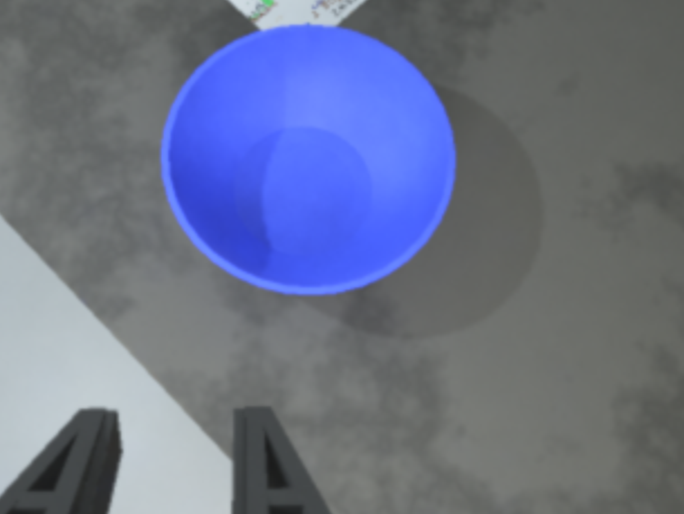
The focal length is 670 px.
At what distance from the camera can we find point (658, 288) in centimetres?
34.6

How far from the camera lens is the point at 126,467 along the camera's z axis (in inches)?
41.70

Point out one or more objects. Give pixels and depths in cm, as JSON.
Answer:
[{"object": "bowl", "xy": [308, 158], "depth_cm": 34.3}]

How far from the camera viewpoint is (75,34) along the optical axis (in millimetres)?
356

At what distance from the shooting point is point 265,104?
1.112ft

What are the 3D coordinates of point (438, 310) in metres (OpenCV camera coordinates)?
(0.045, 0.027, 0.329)

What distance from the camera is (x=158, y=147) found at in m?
0.341

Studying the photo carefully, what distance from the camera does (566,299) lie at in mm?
339

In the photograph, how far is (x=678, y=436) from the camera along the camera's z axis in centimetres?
32.3

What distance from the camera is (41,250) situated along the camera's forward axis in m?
0.316
